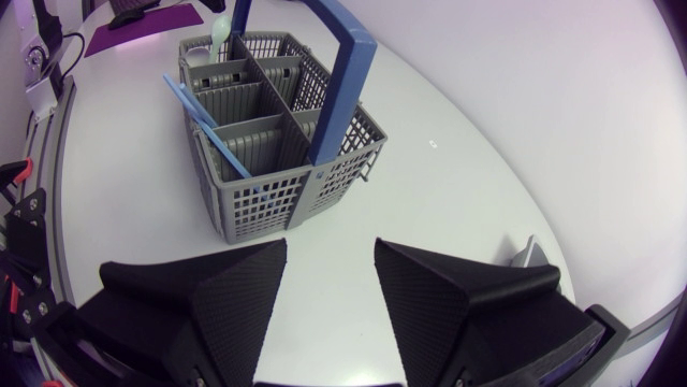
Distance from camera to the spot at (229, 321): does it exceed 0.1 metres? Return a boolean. false
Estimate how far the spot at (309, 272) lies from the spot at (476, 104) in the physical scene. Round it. approx. 0.64 metres
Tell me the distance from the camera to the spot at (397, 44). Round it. approx. 0.70 metres
